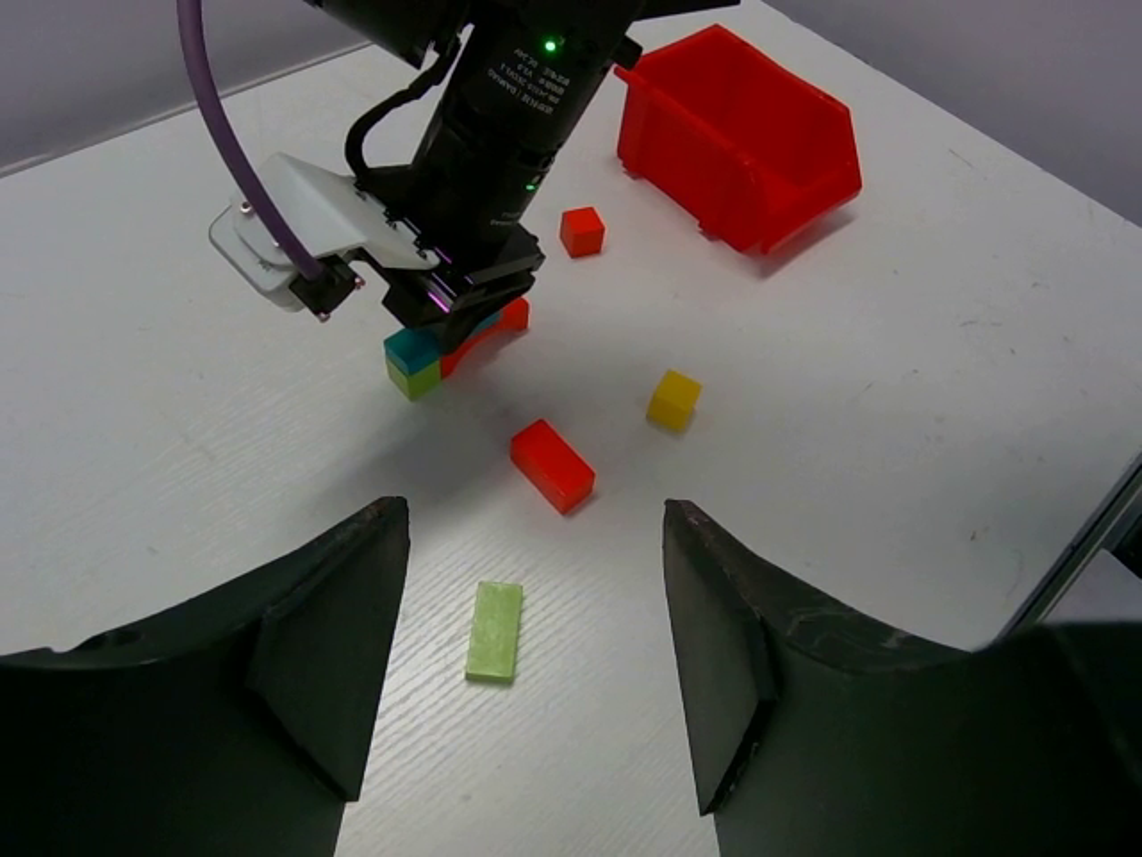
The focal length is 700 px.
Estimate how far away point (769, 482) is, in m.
0.443
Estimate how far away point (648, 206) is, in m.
0.568
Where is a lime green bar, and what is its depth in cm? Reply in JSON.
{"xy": [493, 641], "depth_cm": 36.6}
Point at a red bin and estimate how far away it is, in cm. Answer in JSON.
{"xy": [771, 156], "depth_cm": 59.3}
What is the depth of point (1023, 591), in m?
0.419
